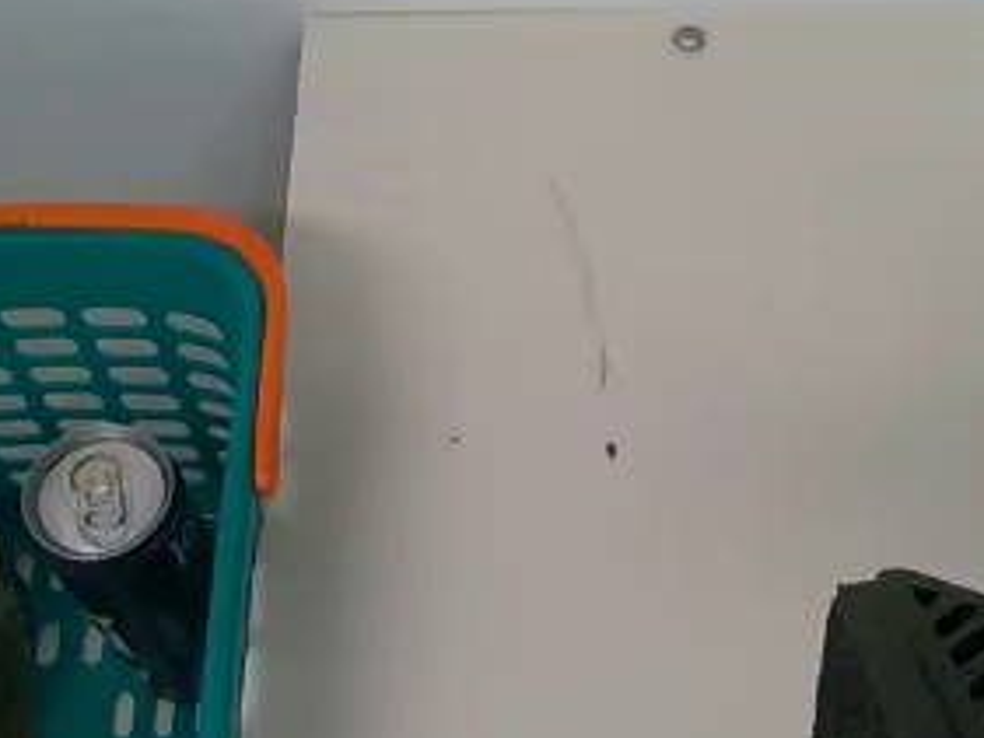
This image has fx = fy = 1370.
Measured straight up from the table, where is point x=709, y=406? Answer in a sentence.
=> Measured up from the table, point x=709, y=406 is at 0.0 inches.
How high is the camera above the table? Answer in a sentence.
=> The lens's height over the table is 17.5 inches.
